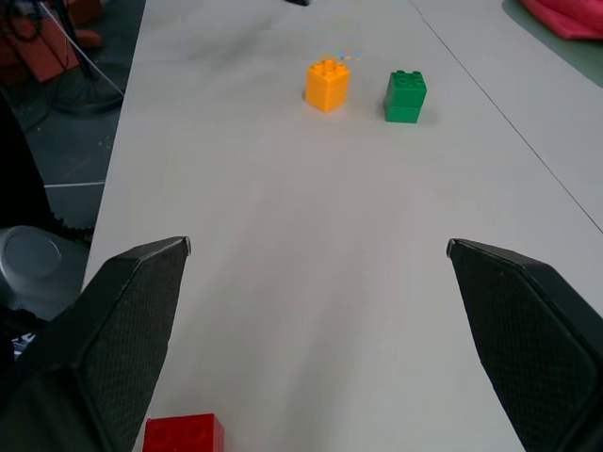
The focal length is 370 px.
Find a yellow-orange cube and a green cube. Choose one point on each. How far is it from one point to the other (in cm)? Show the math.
Yellow-orange cube: at (327, 75), depth ~ 35.3 cm
Green cube: at (394, 113), depth ~ 36.3 cm
Offset across the image ~ 7.4 cm
Depth offset = 36.3 - 35.3 = 1.0 cm
Total distance = sqrt(offset across the image**2 + depth offset**2) = sqrt(7.4**2 + 1.0**2) = 7.5 cm
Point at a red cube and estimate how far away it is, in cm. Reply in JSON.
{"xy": [185, 433], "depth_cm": 16.3}
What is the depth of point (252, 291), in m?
0.25
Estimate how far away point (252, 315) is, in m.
0.23
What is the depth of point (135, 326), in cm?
6.8
